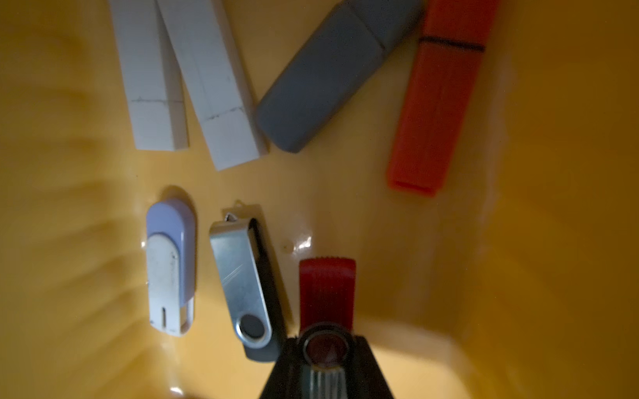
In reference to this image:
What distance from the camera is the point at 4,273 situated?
2.65 inches

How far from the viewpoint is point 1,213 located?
66mm

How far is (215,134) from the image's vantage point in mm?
87

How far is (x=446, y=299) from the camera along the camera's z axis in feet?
0.303

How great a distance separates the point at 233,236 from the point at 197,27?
62mm

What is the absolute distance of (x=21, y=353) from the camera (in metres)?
0.072

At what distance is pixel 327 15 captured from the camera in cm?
7.7

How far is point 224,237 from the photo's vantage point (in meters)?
0.091

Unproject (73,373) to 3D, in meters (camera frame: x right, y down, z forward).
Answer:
(-0.083, 0.054, 0.084)

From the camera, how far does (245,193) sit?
0.096 metres

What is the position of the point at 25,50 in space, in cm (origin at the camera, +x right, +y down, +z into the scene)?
(-7.9, -3.7, 6.8)

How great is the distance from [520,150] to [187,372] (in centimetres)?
15.9

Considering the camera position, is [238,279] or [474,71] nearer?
[474,71]

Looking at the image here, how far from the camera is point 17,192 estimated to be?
0.225 ft

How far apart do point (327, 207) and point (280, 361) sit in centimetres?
4.7

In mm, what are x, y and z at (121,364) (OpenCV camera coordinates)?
(-79, 62, 102)

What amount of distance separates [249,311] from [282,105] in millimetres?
68

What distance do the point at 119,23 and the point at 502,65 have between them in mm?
117

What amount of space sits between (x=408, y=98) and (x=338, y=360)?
7.9cm

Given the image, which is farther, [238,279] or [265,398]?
[238,279]
